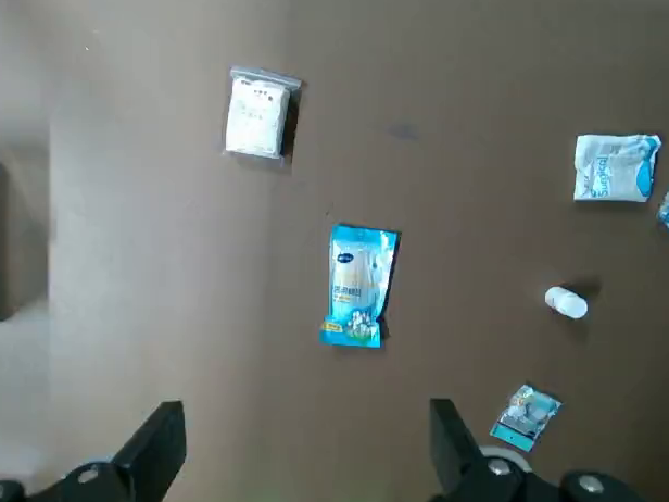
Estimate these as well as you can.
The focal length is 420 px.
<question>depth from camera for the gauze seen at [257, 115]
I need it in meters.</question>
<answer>0.550</answer>
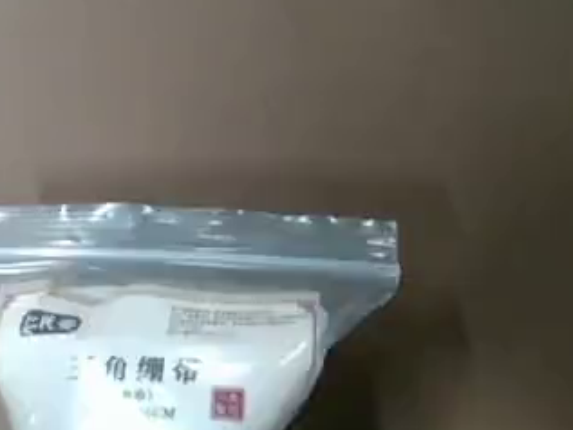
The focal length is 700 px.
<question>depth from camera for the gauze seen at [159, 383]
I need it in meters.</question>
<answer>0.113</answer>
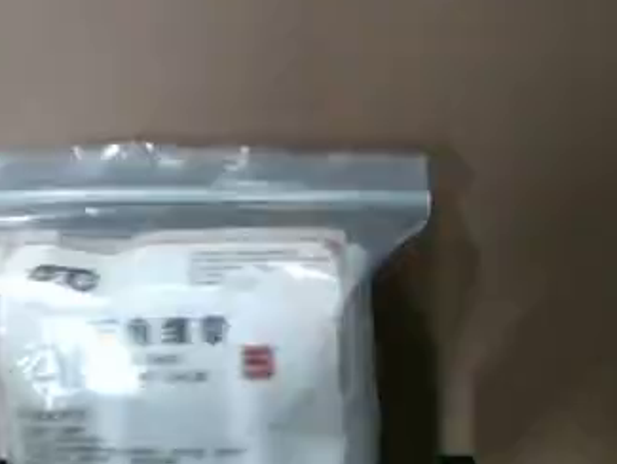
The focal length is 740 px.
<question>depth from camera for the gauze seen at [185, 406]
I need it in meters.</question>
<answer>0.130</answer>
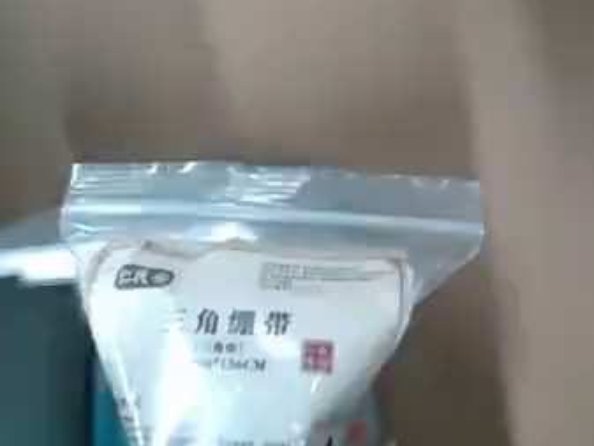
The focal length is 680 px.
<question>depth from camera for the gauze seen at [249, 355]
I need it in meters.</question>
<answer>0.110</answer>
